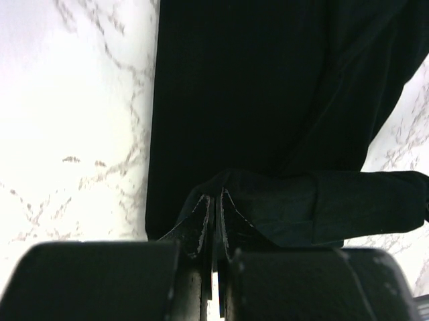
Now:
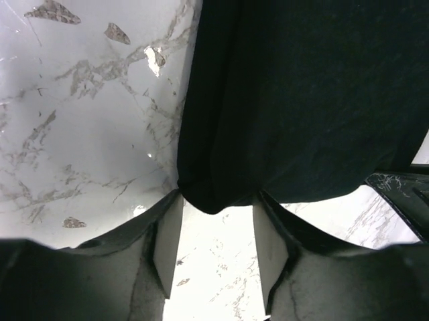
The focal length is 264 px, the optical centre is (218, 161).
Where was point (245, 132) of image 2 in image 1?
[177, 207]
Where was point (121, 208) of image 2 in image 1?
hidden
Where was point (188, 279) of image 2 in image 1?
hidden
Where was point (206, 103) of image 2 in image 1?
[153, 191]
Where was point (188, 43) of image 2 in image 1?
[138, 163]
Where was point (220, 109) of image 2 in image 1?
[162, 193]
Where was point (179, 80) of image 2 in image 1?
[135, 180]
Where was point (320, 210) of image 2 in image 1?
hidden
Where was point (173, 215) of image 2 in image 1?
on the gripper
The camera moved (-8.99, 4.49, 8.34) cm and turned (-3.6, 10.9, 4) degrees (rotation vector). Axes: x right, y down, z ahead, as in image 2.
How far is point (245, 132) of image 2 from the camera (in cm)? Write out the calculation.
In image 1: (177, 207)
Lens distortion: small
Without the rotation = (177, 207) rotated by (3.6, -10.9, -4) degrees = (127, 196)
Shift in x = 127 - 245 = -118 px
Pixels from centre = 127 - 218 = -91 px
Depth = (focal length * move right - pixels from centre * move ahead) / shift = (264 * (-8.99) - (-91) * 8.34) / (-118) = (-2373.36 - (-758.94)) / (-118) = -1614.42 / (-118) = 13.7 cm
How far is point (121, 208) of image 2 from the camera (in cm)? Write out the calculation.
In image 1: hidden, so can't triangulate
Estimated depth ~ 13.8 cm
